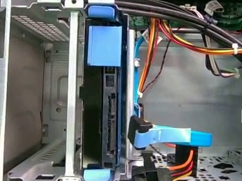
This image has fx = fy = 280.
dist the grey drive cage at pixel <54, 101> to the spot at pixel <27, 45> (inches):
3.4
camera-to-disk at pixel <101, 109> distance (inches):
7.2
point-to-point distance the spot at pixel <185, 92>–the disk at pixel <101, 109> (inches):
6.9
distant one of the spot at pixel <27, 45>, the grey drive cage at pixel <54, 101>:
grey drive cage at pixel <54, 101>
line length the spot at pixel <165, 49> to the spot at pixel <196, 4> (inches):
2.5
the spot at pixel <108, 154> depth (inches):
7.3
